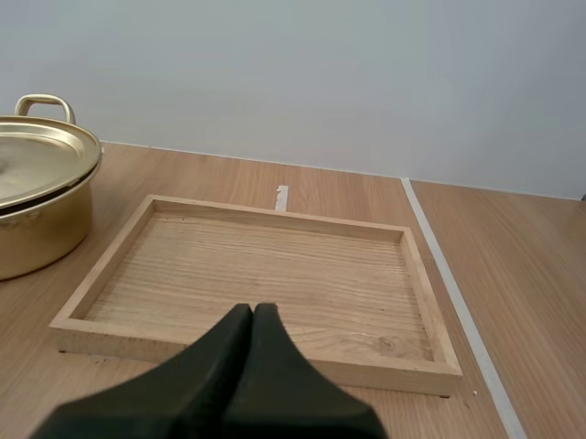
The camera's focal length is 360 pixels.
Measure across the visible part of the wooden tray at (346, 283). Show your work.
True size ≈ 25.9 cm
Edge pixels: (91, 271), (439, 312)
Size in pixels = √((439 − 91)² + (312 − 271)²) = 350 px
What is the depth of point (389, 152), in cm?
47.1
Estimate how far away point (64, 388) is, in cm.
21.2
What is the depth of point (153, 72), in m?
0.424
